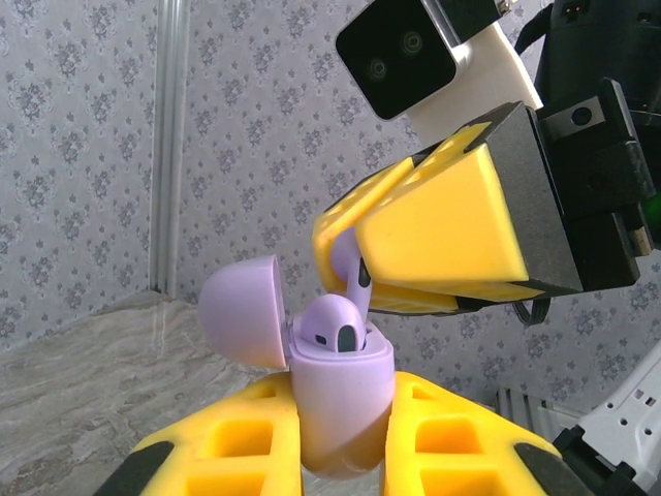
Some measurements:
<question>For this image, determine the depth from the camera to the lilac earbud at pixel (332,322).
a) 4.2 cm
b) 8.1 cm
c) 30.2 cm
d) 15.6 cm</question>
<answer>b) 8.1 cm</answer>
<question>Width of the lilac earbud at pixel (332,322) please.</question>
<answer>1.3 cm</answer>
